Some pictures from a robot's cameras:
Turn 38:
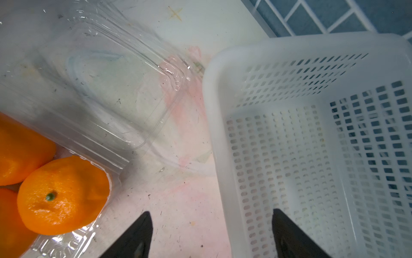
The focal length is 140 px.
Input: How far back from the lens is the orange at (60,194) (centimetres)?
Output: 14.2 cm
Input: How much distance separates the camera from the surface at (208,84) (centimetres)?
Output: 13.0 cm
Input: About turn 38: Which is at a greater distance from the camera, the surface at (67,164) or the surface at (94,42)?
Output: the surface at (94,42)
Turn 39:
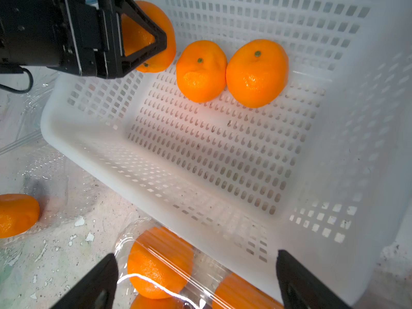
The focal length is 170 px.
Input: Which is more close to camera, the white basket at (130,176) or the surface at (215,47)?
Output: the white basket at (130,176)
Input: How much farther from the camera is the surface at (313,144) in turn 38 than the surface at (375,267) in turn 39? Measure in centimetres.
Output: 6.8 cm
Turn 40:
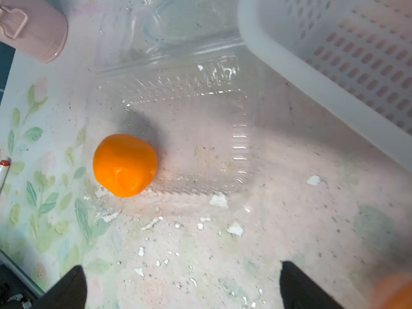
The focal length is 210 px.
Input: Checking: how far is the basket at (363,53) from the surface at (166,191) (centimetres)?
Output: 25.3 cm
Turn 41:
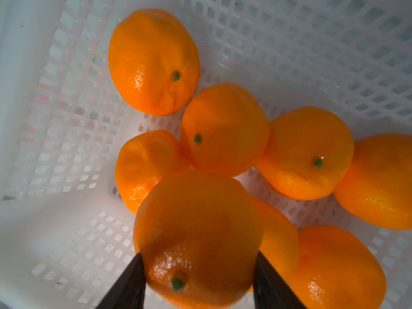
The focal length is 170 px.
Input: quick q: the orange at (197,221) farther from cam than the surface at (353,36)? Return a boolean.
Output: false
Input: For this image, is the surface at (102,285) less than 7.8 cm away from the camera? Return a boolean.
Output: false
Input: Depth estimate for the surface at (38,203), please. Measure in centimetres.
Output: 13.2 cm
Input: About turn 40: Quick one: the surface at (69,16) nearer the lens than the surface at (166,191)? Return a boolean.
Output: false
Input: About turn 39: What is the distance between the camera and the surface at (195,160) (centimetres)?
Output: 26.7 cm
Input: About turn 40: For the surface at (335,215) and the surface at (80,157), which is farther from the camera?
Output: the surface at (80,157)
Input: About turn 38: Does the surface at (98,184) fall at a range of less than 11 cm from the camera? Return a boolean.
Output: false
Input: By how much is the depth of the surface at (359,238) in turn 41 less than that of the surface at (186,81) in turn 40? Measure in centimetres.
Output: 9.4 cm
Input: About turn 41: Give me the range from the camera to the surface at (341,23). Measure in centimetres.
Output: 12.4 cm
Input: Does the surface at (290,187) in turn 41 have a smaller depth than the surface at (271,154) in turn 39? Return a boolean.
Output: true
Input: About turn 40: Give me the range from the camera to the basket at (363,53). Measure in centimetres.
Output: 23.3 cm
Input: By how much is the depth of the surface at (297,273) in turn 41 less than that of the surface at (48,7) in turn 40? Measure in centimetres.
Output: 16.7 cm
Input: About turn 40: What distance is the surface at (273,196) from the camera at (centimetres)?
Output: 24.5 cm
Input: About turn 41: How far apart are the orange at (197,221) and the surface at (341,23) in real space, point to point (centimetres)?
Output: 15.0 cm
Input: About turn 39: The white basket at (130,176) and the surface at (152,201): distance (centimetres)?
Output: 4.6 cm
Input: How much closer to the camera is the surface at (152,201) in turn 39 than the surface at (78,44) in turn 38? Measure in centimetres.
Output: 5.9 cm
